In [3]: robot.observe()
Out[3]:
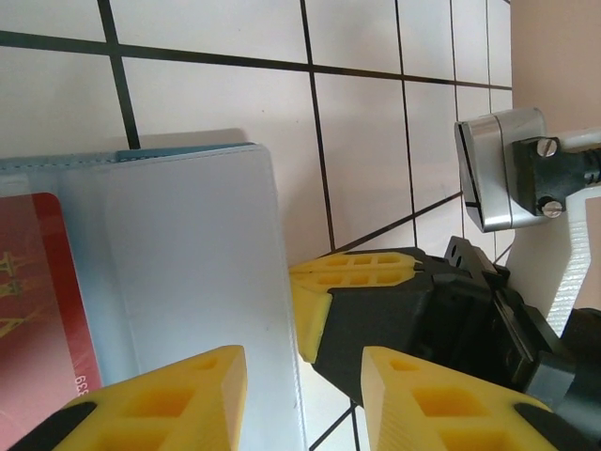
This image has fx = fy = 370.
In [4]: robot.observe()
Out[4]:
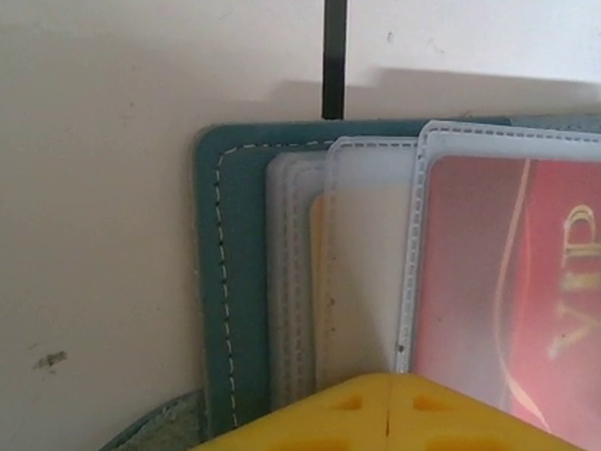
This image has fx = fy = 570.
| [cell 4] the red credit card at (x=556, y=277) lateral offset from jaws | right: 3 cm |
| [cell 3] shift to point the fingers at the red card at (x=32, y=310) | left: 7 cm, up: 1 cm |
